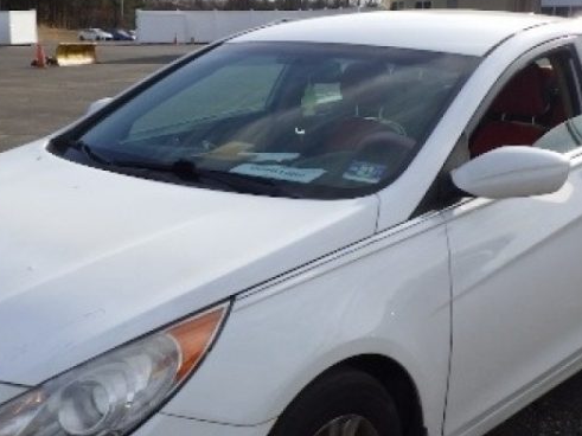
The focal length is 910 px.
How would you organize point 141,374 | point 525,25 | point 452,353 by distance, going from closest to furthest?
point 141,374 < point 452,353 < point 525,25

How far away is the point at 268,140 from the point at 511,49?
93 cm

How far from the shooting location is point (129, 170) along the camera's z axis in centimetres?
315

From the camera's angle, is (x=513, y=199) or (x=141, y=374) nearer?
(x=141, y=374)

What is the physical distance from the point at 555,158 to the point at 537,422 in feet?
4.54

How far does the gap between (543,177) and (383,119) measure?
1.85 ft

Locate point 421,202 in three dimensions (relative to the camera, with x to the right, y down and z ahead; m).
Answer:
(0.39, -0.04, 2.72)

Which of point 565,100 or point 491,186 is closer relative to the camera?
point 491,186

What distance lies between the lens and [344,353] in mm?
2320

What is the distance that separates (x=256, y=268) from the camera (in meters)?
2.28

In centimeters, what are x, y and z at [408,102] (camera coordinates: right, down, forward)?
(39, -39, 313)

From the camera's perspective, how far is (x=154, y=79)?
3.93m

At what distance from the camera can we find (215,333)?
2.12 meters

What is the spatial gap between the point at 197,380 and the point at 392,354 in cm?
66

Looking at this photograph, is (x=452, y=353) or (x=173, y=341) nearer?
(x=173, y=341)

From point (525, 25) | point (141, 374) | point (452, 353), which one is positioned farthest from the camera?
point (525, 25)

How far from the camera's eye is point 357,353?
236 centimetres

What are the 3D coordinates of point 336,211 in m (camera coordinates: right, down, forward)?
(0.13, -0.02, 2.59)

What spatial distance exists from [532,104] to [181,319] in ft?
6.10

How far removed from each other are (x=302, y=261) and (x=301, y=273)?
0.04 metres

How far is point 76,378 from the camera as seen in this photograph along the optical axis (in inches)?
78.1

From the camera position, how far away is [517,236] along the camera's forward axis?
301cm

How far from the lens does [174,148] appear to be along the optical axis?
3265 millimetres
